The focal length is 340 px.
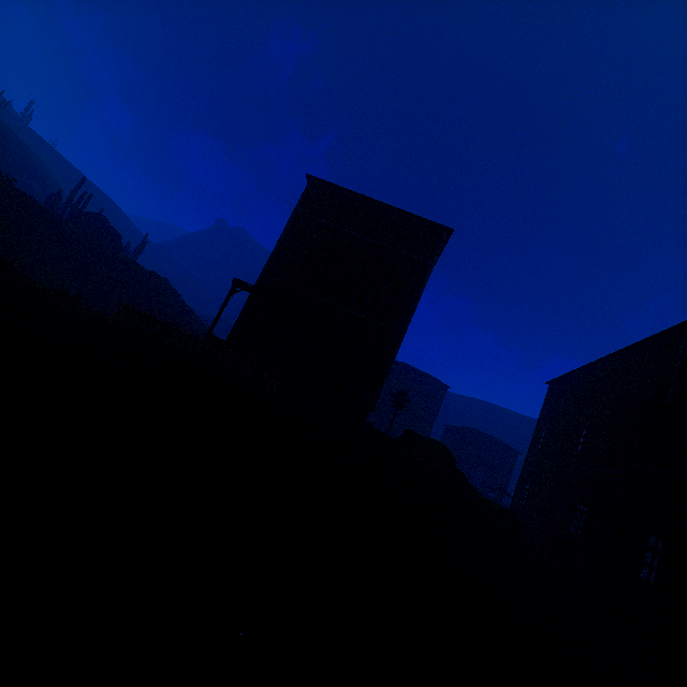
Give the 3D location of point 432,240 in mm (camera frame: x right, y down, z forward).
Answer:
(4657, -5391, 18062)

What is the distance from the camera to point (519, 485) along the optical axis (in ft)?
80.9

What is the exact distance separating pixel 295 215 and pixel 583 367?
63.6 feet

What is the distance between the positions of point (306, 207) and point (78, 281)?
18.3 metres

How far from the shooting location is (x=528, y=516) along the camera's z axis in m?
21.0

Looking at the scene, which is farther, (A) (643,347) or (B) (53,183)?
(B) (53,183)

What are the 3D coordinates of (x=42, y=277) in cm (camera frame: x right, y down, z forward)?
(-1900, -417, 2167)

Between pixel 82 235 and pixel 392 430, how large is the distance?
122 feet

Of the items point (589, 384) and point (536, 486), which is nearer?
point (589, 384)

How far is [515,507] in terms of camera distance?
23703 mm

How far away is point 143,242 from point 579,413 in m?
50.6

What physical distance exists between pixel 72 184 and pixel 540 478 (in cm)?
9824

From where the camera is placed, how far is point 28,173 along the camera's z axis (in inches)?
1864

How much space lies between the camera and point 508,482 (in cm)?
4431

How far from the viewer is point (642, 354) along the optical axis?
15688 millimetres

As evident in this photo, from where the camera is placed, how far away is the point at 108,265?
28.6 metres

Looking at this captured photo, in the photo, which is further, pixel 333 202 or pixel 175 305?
pixel 175 305

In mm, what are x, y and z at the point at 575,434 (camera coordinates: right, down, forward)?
(12929, 5046, 19109)

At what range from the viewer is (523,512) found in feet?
72.4

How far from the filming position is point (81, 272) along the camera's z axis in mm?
25484

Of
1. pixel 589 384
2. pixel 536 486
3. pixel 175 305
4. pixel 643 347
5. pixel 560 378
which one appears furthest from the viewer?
pixel 175 305

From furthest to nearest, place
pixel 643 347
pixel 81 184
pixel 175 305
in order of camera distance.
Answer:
1. pixel 81 184
2. pixel 175 305
3. pixel 643 347

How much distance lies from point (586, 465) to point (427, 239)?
44.8 ft
